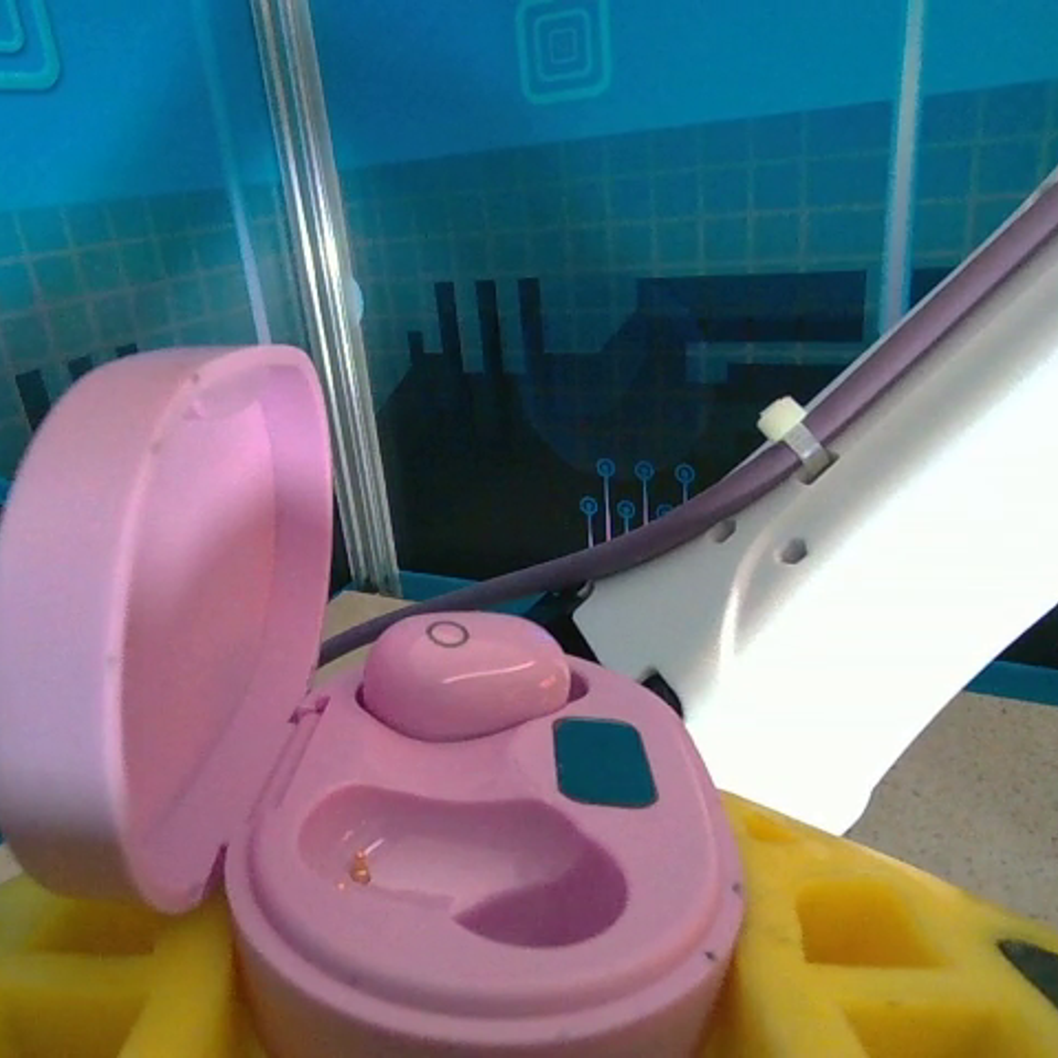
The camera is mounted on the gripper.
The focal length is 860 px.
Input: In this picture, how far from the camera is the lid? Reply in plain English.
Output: Roughly 6.7 cm.
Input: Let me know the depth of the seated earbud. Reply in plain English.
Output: It's about 7.9 cm away.
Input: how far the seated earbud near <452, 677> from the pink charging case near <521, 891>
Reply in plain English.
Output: About 2.1 cm.
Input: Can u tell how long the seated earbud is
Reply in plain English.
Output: I'd say 2.0 cm.
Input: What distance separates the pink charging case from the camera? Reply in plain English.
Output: About 6.3 cm from the camera.
